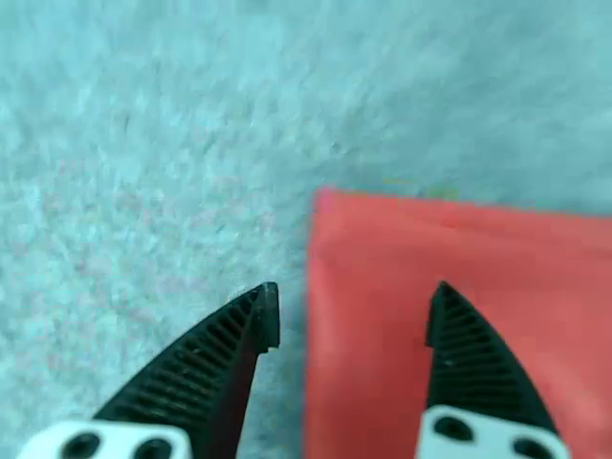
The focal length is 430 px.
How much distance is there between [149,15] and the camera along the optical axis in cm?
13.8

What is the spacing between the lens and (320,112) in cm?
14.9

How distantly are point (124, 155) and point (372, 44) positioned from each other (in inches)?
3.56

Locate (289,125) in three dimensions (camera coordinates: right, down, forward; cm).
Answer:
(-0.2, -3.4, 14.9)

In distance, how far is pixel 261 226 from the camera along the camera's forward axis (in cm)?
15.4

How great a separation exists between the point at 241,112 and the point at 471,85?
81 mm

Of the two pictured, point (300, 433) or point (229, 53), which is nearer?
point (229, 53)

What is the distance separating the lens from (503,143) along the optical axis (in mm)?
159

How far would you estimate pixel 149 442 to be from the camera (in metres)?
0.071

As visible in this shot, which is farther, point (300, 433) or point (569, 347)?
point (300, 433)

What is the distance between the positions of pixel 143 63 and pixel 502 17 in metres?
0.122

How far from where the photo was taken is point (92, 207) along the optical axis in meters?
0.146

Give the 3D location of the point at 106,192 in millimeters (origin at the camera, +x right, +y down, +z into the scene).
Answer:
(-62, -11, 145)

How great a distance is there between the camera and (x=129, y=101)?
141 millimetres

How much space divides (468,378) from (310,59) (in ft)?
0.352

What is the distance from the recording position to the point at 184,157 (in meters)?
0.146

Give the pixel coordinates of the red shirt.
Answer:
[469, 269]
